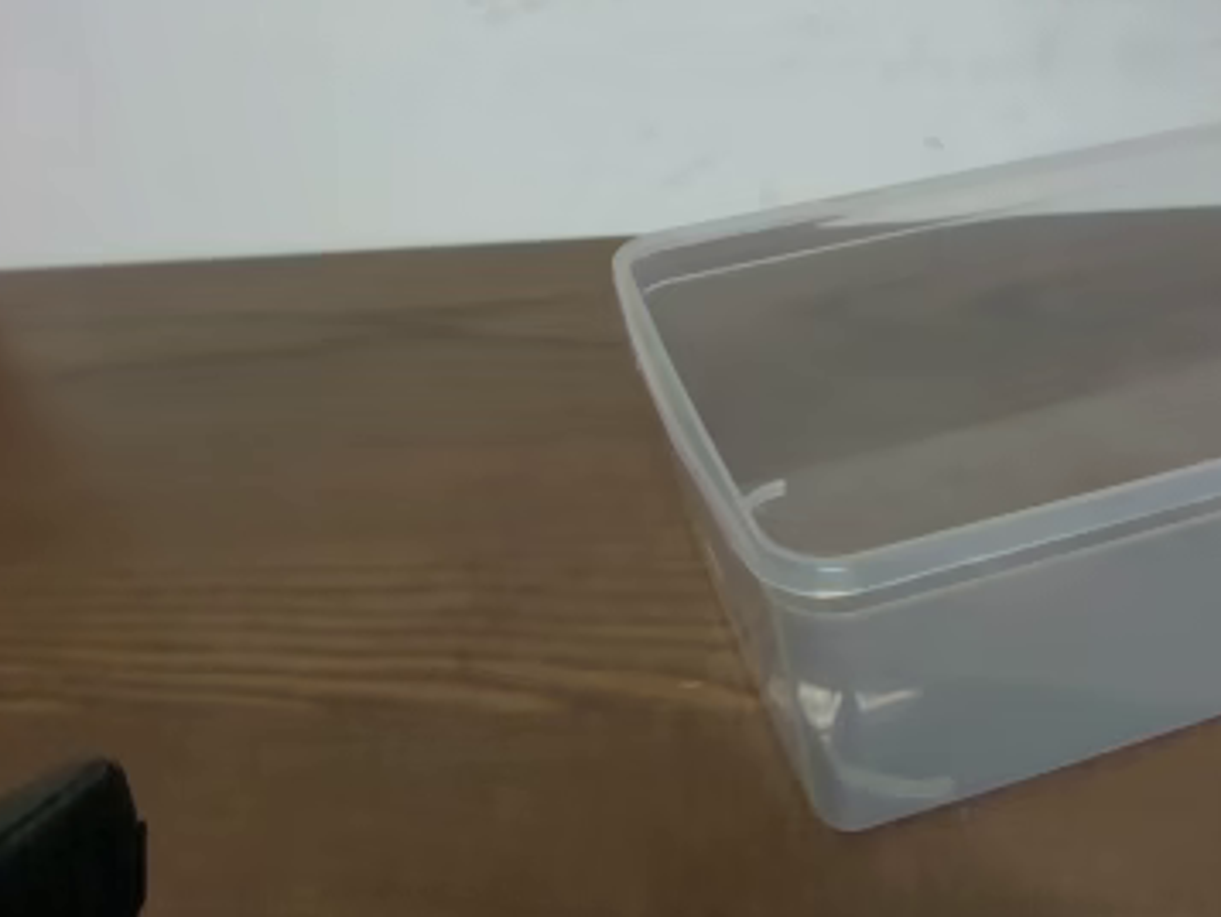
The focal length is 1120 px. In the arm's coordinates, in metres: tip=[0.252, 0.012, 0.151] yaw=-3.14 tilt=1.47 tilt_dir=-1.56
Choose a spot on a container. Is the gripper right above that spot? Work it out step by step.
Container: at (1164, 415)
Spot straight below the gripper: below the image
Error right in the image ≈ 0.142 m
Error up in the image ≈ 0.302 m
Image right, in the arm's axes = (cos(yaw), sin(yaw)) = (cos(-3.14), sin(-3.14)) = (-1.000, -0.002)
Image up, in the arm's axes = (-sin(yaw), cos(yaw)) = (0.002, -1.000)
Move = error right · image right + error up · image up = 0.142 · (-1.000, -0.002) + 0.302 · (0.002, -1.000) = (-0.141, -0.302) m
New position = tip + move = (0.252, 0.012) + (-0.141, -0.302) = (0.111, -0.290) m
Distance to move = √((-0.141)² + (-0.302)²) = 0.333 m
Lined up (within 0.02 m)? 0.333 ≥ 0.02, so no
